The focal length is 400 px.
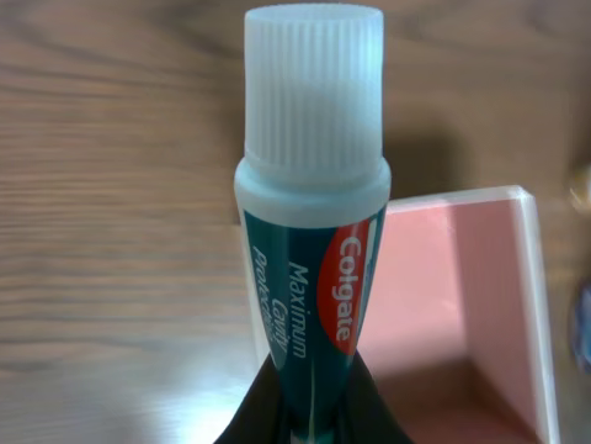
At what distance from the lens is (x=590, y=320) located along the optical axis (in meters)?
0.37

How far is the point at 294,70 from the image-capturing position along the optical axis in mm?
50

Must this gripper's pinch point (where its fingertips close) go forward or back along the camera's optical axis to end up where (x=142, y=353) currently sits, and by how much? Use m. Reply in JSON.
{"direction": "forward", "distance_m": 0.205}

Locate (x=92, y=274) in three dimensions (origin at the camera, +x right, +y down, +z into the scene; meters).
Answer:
(-0.148, 0.038, 0.293)

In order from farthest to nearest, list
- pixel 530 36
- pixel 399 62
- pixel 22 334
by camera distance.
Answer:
pixel 530 36
pixel 399 62
pixel 22 334

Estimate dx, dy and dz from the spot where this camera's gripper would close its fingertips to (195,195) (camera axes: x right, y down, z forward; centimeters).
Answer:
(-7.8, -5.4, 21.4)

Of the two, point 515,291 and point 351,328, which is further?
point 515,291

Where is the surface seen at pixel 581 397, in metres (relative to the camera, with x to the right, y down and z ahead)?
(0.285, 0.175, 0.388)

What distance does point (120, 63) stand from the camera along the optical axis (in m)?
0.30

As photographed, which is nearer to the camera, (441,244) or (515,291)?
(515,291)

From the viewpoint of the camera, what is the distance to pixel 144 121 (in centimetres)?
30.1

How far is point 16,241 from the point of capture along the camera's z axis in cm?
28.2

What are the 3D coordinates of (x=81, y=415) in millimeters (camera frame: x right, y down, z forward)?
(-156, 141, 291)

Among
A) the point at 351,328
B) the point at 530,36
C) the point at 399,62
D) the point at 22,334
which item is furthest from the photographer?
the point at 530,36

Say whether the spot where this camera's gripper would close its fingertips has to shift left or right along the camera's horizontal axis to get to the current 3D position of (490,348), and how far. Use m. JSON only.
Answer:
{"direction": "right", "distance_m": 0.158}

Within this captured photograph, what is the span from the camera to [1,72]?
281mm

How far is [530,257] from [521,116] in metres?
0.17

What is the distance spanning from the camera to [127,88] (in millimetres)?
298

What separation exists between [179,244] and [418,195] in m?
0.20

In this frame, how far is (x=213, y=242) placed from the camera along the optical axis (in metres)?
0.31

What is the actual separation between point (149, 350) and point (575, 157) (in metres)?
0.43

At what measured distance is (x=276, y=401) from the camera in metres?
0.07

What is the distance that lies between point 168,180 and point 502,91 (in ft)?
1.02

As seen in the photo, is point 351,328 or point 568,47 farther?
point 568,47

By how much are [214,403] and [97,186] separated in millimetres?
187

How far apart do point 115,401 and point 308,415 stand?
282mm

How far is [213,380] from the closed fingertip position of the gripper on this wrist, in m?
0.24
